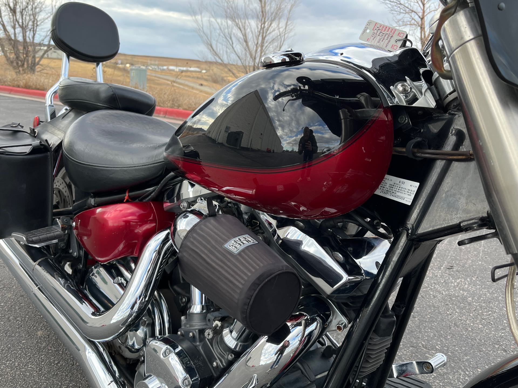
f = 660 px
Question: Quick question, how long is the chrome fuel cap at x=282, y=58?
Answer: about 0.10 m

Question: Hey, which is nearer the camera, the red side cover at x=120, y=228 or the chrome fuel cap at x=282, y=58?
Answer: the chrome fuel cap

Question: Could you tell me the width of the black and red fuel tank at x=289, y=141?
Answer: about 0.31 m

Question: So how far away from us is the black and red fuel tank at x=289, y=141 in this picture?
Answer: about 1.33 m

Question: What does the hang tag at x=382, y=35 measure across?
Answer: about 0.05 m

